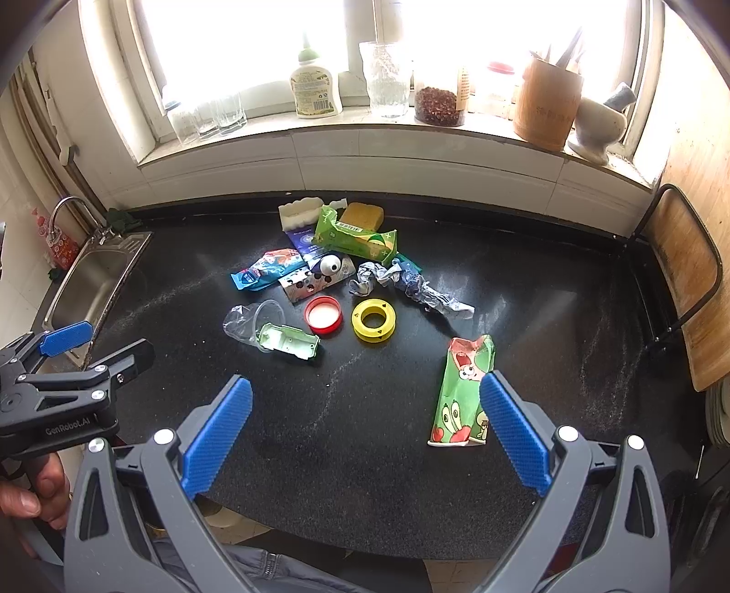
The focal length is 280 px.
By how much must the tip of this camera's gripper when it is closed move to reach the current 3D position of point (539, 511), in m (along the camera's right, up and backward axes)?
(0.040, -0.014, 0.087)

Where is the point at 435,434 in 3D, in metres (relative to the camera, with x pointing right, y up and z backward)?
(0.072, -0.143, -0.267)

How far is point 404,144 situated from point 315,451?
1.444ft

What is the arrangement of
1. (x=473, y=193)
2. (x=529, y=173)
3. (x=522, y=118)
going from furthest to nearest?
(x=473, y=193) > (x=529, y=173) > (x=522, y=118)

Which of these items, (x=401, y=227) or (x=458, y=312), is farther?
(x=401, y=227)

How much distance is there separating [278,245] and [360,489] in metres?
0.40

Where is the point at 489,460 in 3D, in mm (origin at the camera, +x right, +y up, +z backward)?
(144, -189, -267)

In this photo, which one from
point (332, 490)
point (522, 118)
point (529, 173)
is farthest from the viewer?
point (529, 173)

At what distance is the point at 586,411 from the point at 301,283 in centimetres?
45.2

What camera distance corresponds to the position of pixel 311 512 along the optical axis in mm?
249

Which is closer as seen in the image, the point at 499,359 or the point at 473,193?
the point at 499,359

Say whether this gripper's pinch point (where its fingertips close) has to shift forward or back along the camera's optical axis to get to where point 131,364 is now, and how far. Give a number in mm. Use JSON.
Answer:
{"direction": "back", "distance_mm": 18}

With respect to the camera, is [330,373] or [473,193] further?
[473,193]

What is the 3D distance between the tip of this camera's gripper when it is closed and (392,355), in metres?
0.23

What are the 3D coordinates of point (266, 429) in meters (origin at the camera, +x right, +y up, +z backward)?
(-0.126, -0.162, -0.307)

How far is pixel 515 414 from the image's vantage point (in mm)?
82

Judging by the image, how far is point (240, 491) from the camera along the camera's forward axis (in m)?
0.26

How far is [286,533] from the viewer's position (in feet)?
0.78

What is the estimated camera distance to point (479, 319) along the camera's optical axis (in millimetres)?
368

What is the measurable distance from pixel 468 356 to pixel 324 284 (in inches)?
8.99

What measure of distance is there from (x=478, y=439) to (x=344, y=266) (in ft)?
0.97

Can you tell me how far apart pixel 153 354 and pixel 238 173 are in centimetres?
45.2

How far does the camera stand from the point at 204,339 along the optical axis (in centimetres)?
38.2

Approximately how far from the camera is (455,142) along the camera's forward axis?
35.6 centimetres

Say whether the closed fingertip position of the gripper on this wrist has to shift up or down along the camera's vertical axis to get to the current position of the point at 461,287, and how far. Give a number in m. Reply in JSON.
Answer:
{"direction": "up", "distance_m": 0.055}

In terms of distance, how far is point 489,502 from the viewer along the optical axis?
0.24m

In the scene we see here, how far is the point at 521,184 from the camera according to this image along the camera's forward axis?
0.38 m
